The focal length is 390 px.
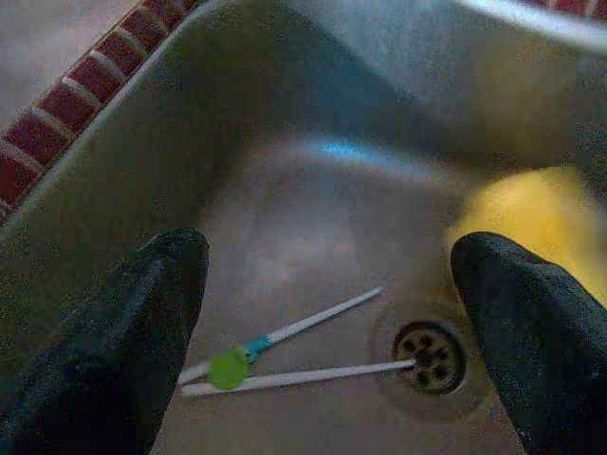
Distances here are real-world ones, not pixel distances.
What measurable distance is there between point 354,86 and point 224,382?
0.682ft

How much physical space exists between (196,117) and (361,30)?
0.110 metres

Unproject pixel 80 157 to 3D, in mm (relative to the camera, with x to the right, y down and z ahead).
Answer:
(-98, -29, 169)

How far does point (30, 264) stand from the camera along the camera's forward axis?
15.8 cm

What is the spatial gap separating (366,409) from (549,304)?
20.9 cm

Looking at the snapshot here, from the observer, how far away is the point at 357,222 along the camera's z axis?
29.6 centimetres

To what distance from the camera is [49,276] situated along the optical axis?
0.168 meters

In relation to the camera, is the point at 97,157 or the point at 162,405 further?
the point at 97,157

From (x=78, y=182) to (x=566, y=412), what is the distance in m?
0.187

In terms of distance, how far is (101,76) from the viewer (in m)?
0.178

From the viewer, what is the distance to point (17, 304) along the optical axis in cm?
15.7

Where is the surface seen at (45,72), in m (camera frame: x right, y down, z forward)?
(-0.115, -0.068, 0.172)

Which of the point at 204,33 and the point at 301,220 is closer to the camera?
the point at 204,33

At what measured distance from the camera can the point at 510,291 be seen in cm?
7.4

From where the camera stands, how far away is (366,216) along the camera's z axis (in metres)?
0.296

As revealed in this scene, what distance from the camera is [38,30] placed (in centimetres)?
18.6

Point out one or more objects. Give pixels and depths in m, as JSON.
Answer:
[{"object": "drain", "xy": [429, 354], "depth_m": 0.259}]

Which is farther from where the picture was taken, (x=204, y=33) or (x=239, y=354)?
(x=239, y=354)
